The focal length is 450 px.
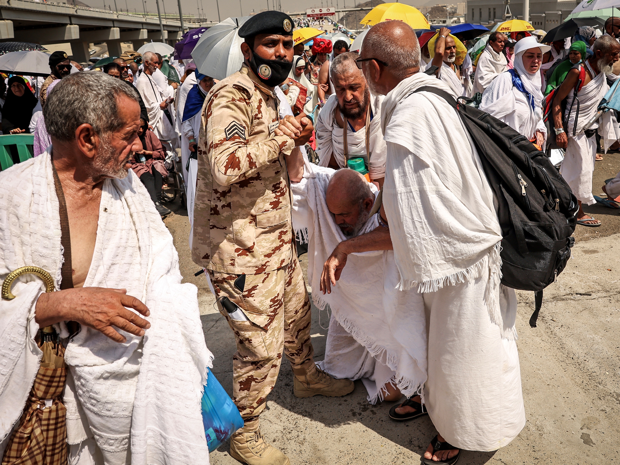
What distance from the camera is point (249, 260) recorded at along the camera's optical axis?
2.31 metres

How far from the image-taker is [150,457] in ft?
5.55

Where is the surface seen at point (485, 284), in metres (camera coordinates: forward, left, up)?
(2.14, -0.84, -0.25)

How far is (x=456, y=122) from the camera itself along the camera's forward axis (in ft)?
6.66

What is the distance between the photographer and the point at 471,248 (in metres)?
2.03

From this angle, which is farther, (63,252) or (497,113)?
(497,113)

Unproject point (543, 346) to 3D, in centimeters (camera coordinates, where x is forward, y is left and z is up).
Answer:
(330, -172, -84)

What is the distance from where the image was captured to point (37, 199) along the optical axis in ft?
5.04

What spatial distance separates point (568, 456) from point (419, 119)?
199 cm

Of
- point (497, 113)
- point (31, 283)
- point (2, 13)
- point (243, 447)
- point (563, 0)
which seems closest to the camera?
point (31, 283)

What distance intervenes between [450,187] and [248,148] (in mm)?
925

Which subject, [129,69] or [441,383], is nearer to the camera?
[441,383]

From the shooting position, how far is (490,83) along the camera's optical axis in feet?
17.6

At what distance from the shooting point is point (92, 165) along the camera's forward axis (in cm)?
164

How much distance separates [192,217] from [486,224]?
1.67 metres

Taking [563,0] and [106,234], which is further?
[563,0]

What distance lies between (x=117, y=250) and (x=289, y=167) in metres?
1.08

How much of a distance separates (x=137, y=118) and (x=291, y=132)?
722mm

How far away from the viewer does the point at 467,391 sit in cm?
227

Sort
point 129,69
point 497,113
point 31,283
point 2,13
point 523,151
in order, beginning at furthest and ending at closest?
point 2,13, point 129,69, point 497,113, point 523,151, point 31,283

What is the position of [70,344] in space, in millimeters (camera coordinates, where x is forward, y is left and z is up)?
(1590, 846, -394)

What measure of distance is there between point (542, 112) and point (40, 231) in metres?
5.79

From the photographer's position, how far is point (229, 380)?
3.21 metres
